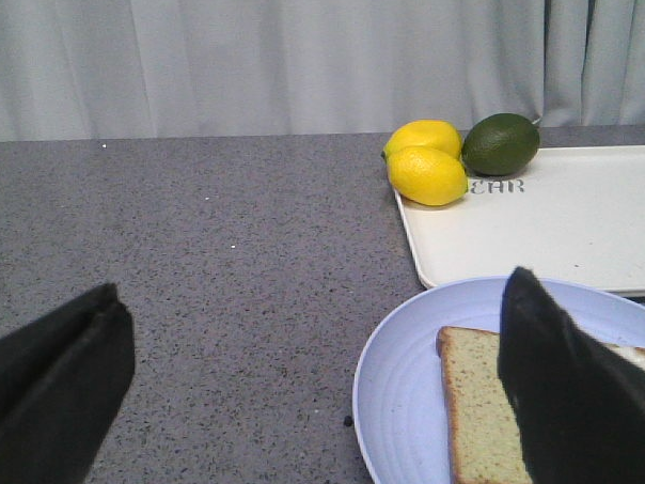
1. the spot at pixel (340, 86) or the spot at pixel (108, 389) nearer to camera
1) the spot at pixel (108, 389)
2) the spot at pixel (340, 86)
1)
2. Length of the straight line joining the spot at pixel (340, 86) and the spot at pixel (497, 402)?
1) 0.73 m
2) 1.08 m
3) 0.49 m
3)
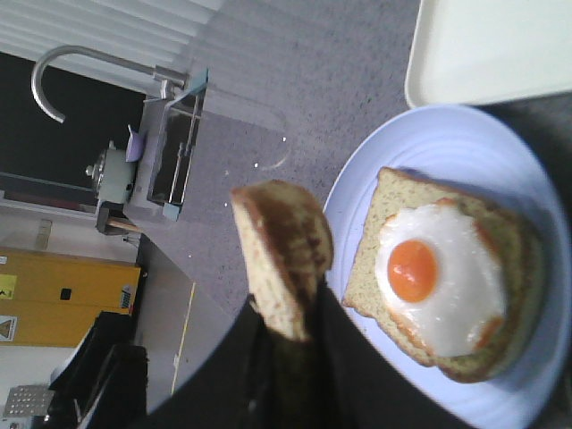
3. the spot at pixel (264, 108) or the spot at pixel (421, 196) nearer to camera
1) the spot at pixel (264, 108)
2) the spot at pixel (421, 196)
2)
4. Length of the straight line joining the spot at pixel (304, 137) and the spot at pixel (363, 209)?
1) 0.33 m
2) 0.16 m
2)
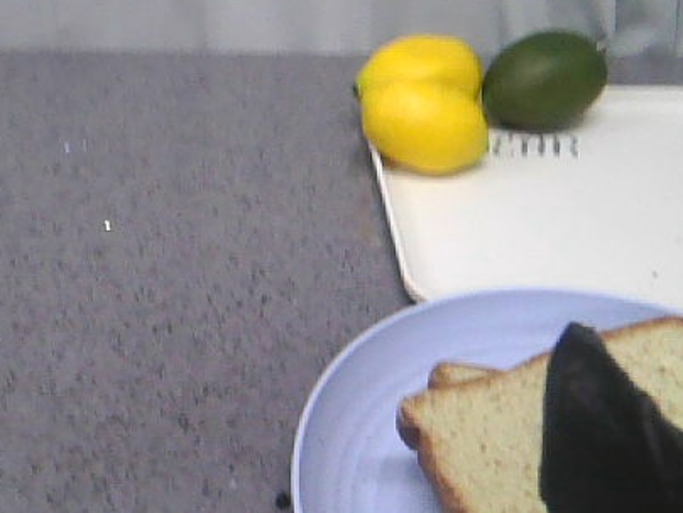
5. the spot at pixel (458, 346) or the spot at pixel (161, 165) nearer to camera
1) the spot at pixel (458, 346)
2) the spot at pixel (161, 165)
1)
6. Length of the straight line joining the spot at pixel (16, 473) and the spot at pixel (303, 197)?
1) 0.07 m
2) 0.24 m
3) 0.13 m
2)
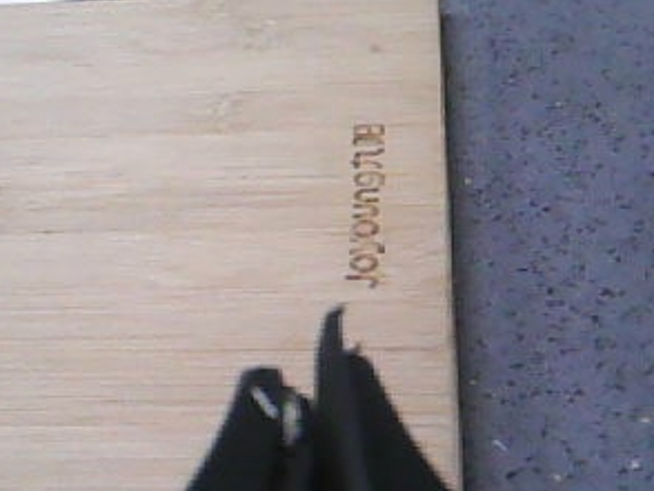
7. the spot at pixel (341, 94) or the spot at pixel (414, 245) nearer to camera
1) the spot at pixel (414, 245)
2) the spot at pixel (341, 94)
1)
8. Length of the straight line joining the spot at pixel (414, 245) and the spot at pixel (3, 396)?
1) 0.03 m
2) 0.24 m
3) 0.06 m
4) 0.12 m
4)
